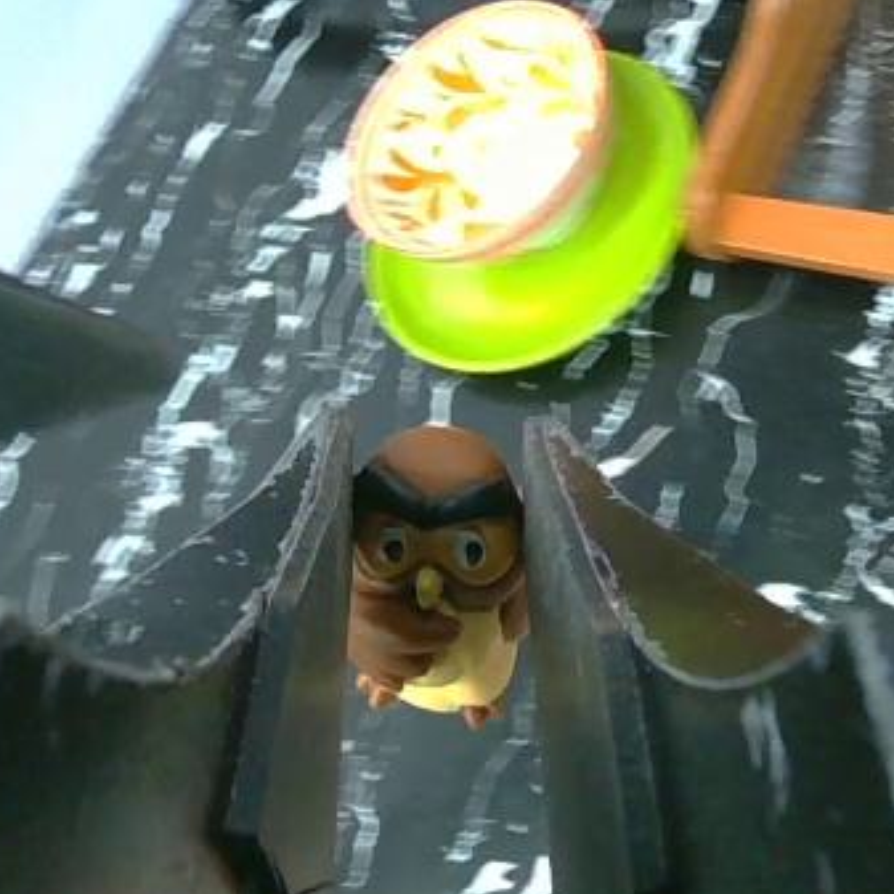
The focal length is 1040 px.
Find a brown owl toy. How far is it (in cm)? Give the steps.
Position in the image: (439, 614)
Opposite edges: (436, 710), (446, 427)
Size in pixels = √((446 − 436)² + (710 − 427)²) = 283 px
True size ≈ 4.1 cm
Distance = focal length × true size ÷ size in pixels = 1040 × 4.1 ÷ 283 = 15.1 cm
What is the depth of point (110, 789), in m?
0.048
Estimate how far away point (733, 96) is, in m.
0.361
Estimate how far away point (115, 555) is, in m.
0.497
